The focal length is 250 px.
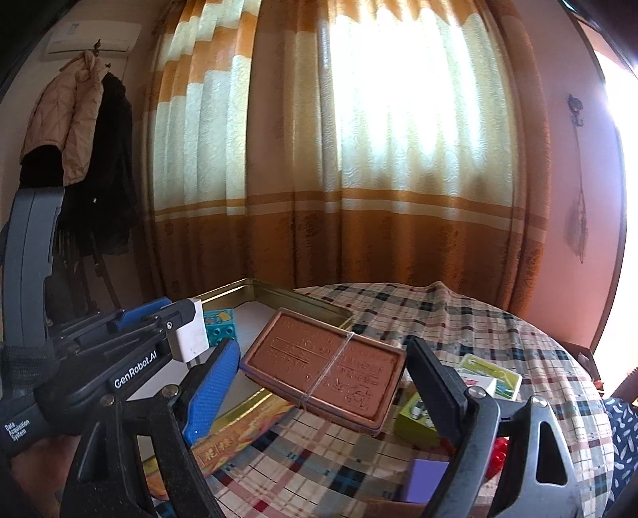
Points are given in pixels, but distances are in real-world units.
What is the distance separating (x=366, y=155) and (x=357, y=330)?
540mm

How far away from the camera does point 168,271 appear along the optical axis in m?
1.254

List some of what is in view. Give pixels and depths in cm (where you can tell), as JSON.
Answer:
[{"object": "checked cloth", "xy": [459, 319], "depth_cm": 34.5}, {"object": "brown embossed tin", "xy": [323, 367], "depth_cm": 10.5}, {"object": "purple block", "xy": [427, 478]}, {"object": "charger", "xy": [191, 333], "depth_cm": 17.9}, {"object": "tray", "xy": [311, 303], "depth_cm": 33.2}, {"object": "green-and-white box", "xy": [489, 381], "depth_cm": 16.3}]

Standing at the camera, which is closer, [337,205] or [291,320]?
[291,320]

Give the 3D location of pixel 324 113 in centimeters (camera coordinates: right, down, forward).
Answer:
(0.7, -50.0, 64.4)

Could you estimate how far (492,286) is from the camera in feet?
1.879

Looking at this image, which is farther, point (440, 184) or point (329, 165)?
point (329, 165)

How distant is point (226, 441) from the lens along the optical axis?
0.450ft

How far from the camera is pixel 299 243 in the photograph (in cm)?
82.9

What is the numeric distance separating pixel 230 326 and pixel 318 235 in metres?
0.559

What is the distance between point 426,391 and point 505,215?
647 mm

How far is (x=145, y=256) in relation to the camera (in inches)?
52.47

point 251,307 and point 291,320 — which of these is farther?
point 251,307

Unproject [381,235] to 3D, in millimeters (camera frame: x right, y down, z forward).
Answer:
(177, -117, 706)

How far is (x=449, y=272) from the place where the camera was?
0.622 m

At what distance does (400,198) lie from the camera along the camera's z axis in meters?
0.627

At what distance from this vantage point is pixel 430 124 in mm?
552

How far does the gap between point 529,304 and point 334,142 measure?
74.8 cm
